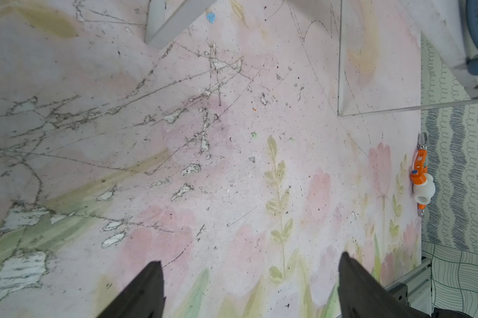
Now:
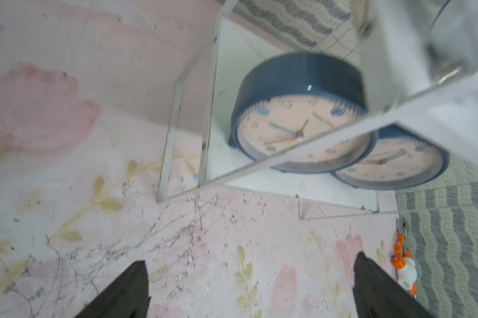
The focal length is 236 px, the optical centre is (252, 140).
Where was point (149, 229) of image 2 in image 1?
[134, 87]
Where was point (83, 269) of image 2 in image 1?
[1, 138]
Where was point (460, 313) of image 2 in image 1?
[461, 227]
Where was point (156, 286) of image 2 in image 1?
[152, 180]
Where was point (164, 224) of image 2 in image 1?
[161, 83]
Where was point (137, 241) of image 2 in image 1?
[114, 104]
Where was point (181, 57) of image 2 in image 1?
out of view
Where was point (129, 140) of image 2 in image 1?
out of view
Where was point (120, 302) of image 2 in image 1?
on the gripper
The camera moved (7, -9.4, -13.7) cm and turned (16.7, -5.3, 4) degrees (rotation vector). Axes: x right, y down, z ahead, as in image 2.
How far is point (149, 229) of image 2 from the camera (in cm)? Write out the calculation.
In image 1: (134, 87)
Lens distortion: small, but non-square pixels can throw off triangulation
Depth by eye ≈ 32.8 cm
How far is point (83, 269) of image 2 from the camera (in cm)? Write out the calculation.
In image 1: (1, 138)
Lens distortion: small, but non-square pixels can throw off triangulation
Depth by eye ≈ 27.7 cm
